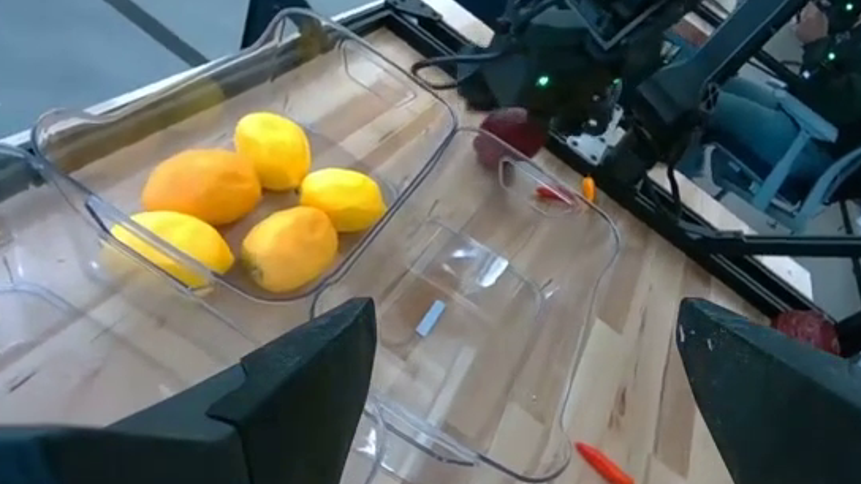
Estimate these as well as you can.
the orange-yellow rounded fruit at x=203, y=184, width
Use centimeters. 7.2 cm
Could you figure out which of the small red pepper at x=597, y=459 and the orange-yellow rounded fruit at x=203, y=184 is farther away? the small red pepper
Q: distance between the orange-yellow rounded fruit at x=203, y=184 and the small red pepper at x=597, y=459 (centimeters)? 36.2 cm
